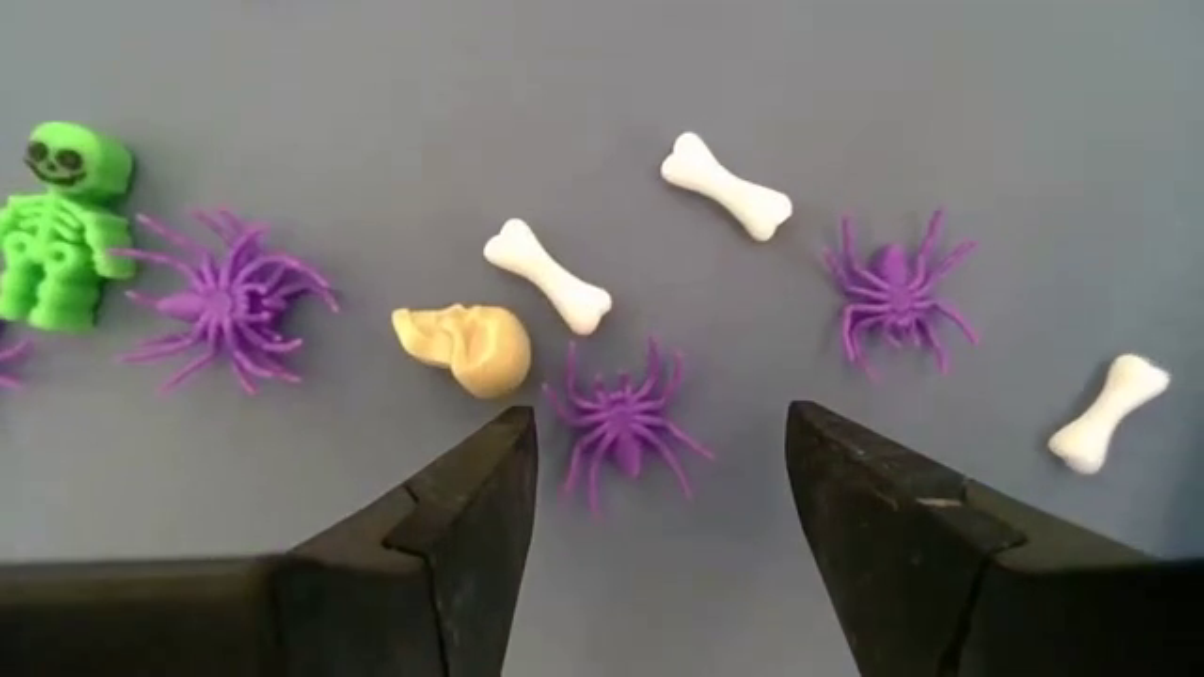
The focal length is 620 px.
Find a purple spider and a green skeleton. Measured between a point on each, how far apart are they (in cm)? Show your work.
Purple spider: pixel (625, 422), depth ≈ 11.4 cm
Green skeleton: pixel (61, 222), depth ≈ 10.0 cm
Difference in the image plane ≈ 9.9 cm
Depth difference = 11.4 - 10.0 = 1.4 cm
Total distance = √(difference in the image plane² + depth difference²) = √(9.9² + 1.4²) = 10.0 cm
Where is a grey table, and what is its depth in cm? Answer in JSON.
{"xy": [377, 76], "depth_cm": 11.2}
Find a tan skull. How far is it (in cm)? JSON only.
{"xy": [463, 352], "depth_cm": 10.3}
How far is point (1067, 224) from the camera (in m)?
0.121
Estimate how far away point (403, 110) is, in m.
0.112
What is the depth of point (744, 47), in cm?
11.6
